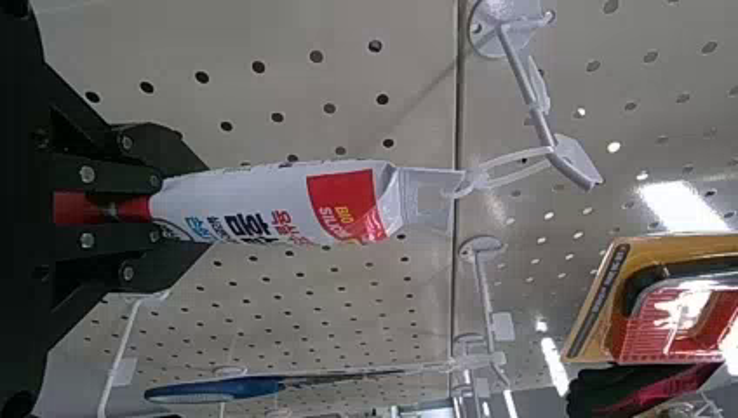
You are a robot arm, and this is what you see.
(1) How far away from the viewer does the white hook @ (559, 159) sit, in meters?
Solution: about 0.119 m
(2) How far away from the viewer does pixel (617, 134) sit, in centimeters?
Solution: about 22.9 cm
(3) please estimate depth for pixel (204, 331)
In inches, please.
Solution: about 14.6 in
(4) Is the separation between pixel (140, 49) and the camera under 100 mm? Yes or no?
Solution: no
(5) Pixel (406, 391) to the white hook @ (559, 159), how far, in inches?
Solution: about 20.0 in
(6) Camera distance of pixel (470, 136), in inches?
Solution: about 8.8 in
